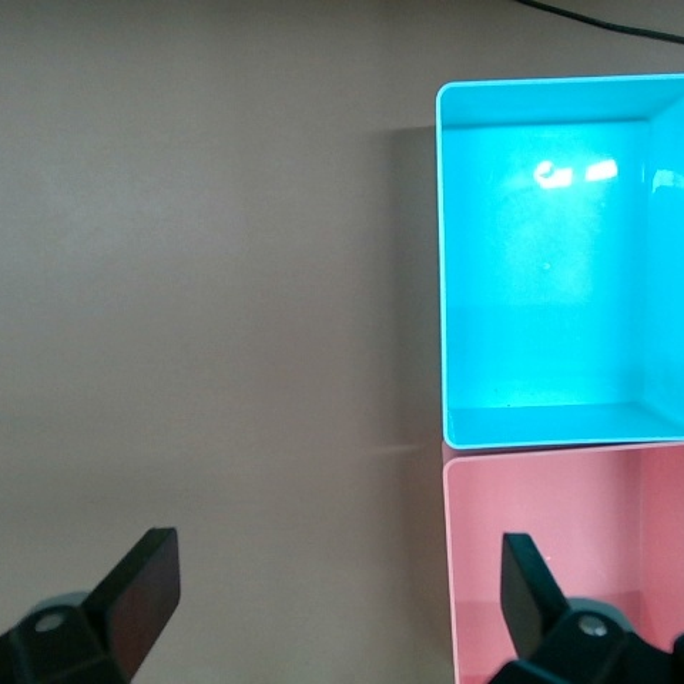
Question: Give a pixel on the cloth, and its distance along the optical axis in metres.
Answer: I don't see any cloth in this image.

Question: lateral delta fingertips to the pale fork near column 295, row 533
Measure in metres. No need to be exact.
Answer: I don't see the pale fork anywhere in the frame.

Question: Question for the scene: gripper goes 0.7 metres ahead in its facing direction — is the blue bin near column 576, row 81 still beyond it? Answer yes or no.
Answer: no

